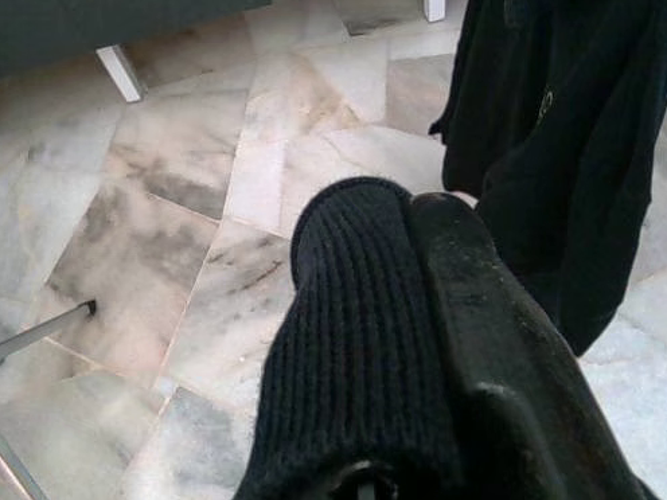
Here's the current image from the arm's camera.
Q: Find the depth of the point at (x=635, y=73).
(A) 2.5 inches
(B) 12.2 inches
(C) 1.2 inches
(D) 5.6 inches
A: (B) 12.2 inches
Q: Which of the two, the point at (x=268, y=246) or the point at (x=627, y=336), is further from the camera?
(A) the point at (x=268, y=246)
(B) the point at (x=627, y=336)
A: (A) the point at (x=268, y=246)
Q: distance from camera to the point at (x=258, y=183)?
(A) 78.7 inches
(B) 41.3 inches
A: (B) 41.3 inches
Q: depth of the point at (x=650, y=453)
(A) 16.9 inches
(B) 29.5 inches
A: (B) 29.5 inches
Q: Can you estimate how far the point at (x=627, y=336) is from the point at (x=70, y=187)?
(A) 68.8 inches
(B) 41.6 inches
A: (B) 41.6 inches
Q: What distance is the point at (x=430, y=28) from the camera at?
(A) 84.6 inches
(B) 279.7 inches
(C) 153.8 inches
(D) 46.5 inches
A: (D) 46.5 inches
Q: Estimate how far from the lens the point at (x=70, y=187) is.
(A) 21.5 inches
(B) 180.5 inches
(C) 88.9 inches
(D) 43.8 inches
A: (D) 43.8 inches
Q: how far is the point at (x=430, y=28) from the point at (x=258, y=183) in real life
(A) 12.9 inches
(B) 20.7 inches
A: (B) 20.7 inches
